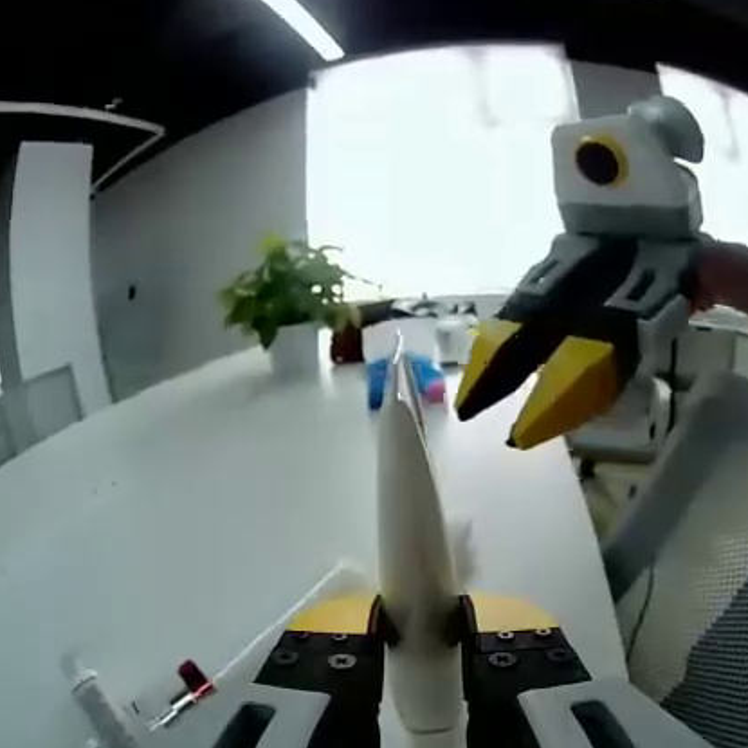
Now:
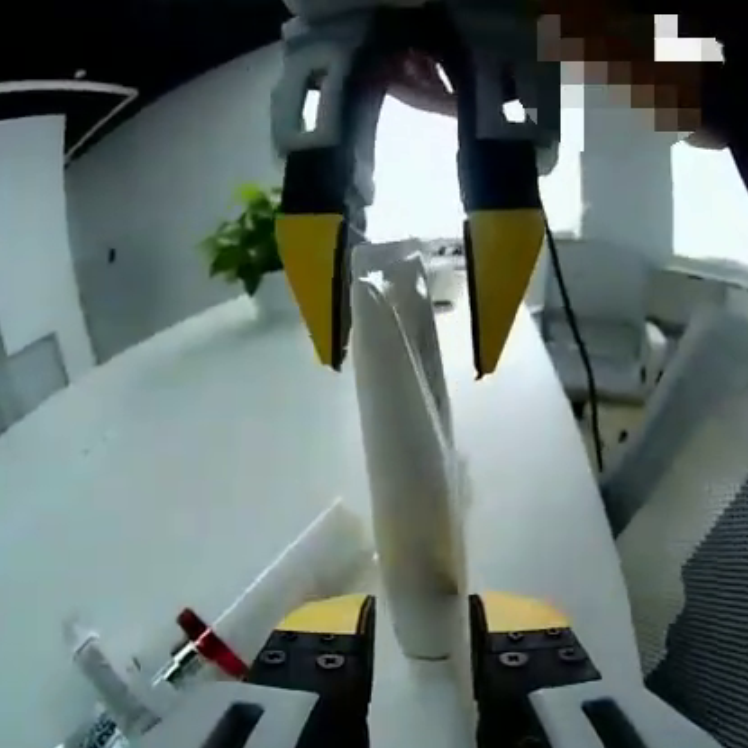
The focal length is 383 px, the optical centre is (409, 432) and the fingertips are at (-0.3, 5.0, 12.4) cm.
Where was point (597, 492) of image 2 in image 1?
[598, 550]
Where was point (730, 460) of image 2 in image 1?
[733, 518]
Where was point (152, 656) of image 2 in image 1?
[150, 702]
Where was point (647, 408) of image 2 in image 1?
[654, 467]
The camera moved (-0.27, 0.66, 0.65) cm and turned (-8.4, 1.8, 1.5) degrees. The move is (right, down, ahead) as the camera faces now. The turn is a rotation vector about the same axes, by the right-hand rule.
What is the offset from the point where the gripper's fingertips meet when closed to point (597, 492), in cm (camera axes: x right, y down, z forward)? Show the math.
Same point in image 1: (598, 550)
Lens distortion: too large to triangulate
Depth by eye ≈ 26.7 cm
Right of the camera ≈ 14.5 cm
Down from the camera ≈ 4.7 cm
Offset = (right, down, depth) − fingertips = (14.5, 4.7, 26.7) − (-0.3, 5.0, 12.4) = (14.8, -0.3, 14.3) cm
Would closing now pinch that exact spot? no
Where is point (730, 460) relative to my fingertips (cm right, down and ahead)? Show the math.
Same point in image 1: (733, 518)
Lens distortion: too large to triangulate
Depth by eye ≈ 18.2 cm
Right of the camera ≈ 20.8 cm
Down from the camera ≈ 1.8 cm
Offset = (right, down, depth) − fingertips = (20.8, 1.8, 18.2) − (-0.3, 5.0, 12.4) = (21.1, -3.2, 5.8) cm
Would closing now pinch that exact spot? no
